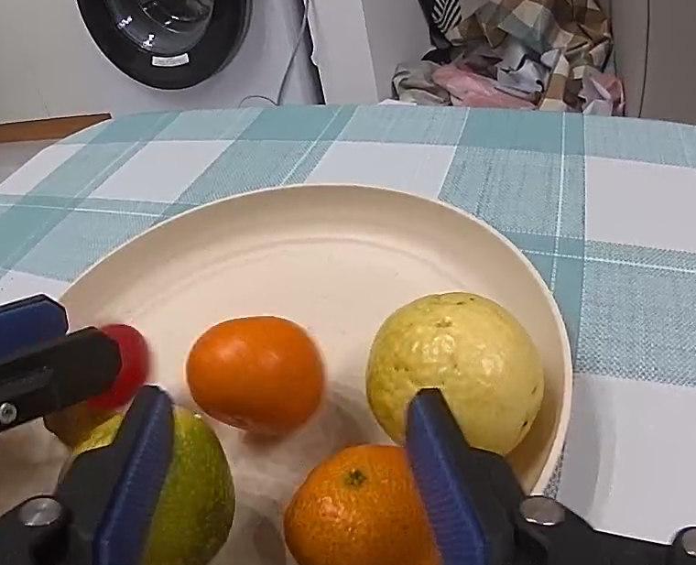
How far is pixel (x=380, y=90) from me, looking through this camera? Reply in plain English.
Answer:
Pixel (x=380, y=90) sits about 116.6 cm away.
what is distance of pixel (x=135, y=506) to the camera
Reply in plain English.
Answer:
Its depth is about 8.1 cm.
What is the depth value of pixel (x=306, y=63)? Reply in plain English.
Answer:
Depth: 113.7 cm.
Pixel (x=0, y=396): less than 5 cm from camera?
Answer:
No.
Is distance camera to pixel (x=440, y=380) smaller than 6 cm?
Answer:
No.
